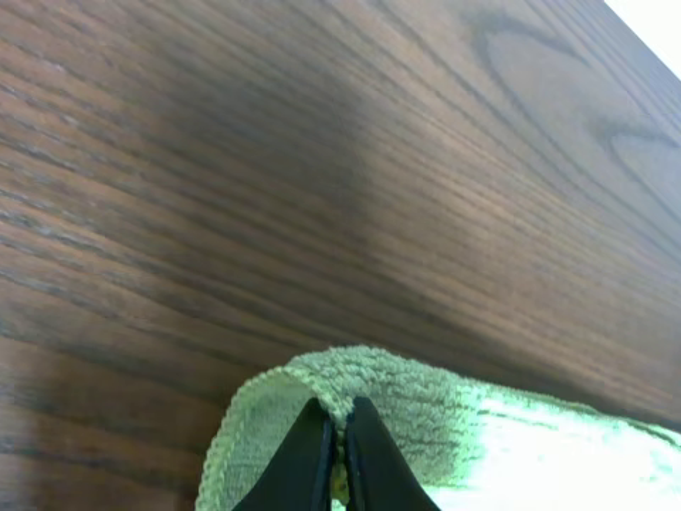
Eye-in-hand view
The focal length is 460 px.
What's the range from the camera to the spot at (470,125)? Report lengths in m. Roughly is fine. About 0.20 m.
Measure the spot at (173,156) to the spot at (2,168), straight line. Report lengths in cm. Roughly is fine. About 4 cm.
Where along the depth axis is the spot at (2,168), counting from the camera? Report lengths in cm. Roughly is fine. About 11 cm.
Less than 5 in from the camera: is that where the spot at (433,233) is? No.
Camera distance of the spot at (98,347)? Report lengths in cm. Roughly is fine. About 11 cm.
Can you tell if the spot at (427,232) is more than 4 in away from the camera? Yes.
